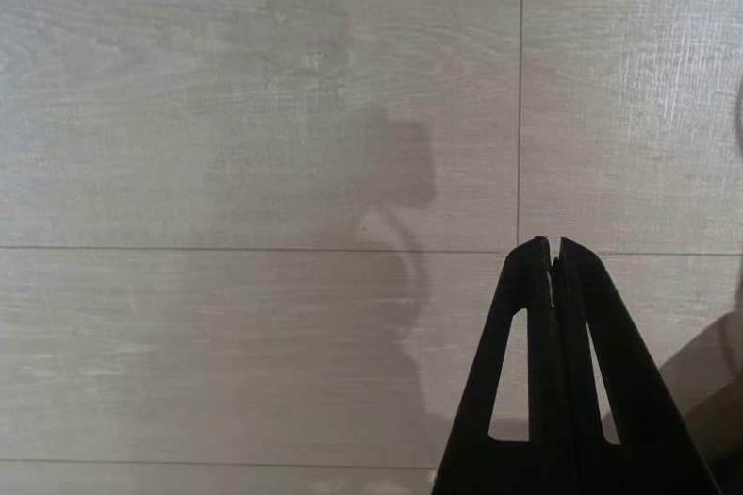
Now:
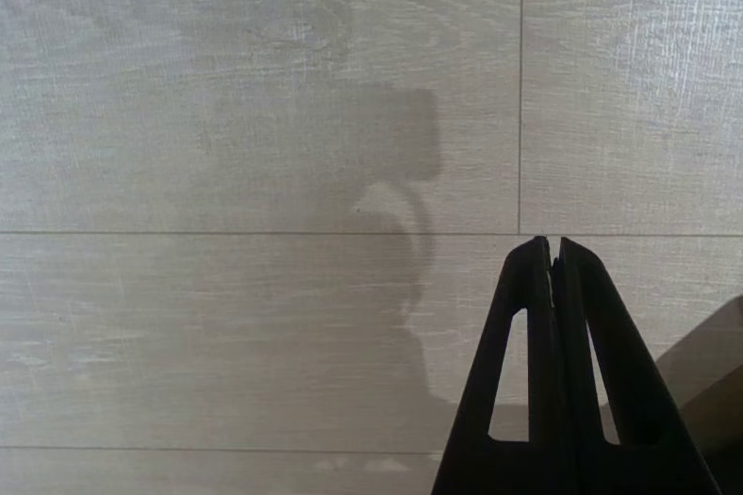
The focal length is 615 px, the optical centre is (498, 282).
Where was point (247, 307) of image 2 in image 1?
[255, 322]
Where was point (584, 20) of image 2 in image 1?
[578, 51]
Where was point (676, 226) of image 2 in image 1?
[667, 245]
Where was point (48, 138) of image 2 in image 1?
[71, 157]
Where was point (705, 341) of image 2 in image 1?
[697, 357]
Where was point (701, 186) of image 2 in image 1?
[690, 206]
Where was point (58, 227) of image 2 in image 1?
[76, 243]
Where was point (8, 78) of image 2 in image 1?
[37, 102]
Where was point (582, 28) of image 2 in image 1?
[577, 59]
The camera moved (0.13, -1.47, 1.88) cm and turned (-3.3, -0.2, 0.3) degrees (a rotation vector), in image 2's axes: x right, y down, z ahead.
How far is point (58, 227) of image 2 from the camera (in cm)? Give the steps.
Match in image 1: (76, 243)
Lens distortion: small
Without the rotation = (76, 243) rotated by (3.3, 0.2, -0.3) degrees = (77, 210)
Parallax in x = 77 - 58 = 19 px
Pixels from centre = 77 - 498 = -421 px
Depth = (focal length * move right - pixels from centre * move ahead) / parallax = (615 * 0.13 - (-421) * 1.88) / 19 = (79.95 - (-791.48)) / 19 = 871.43 / 19 = 45.9 cm
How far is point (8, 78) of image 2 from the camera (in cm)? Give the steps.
Match in image 1: (37, 102)
Lens distortion: too large to triangulate
Estimated depth ≈ 40.8 cm
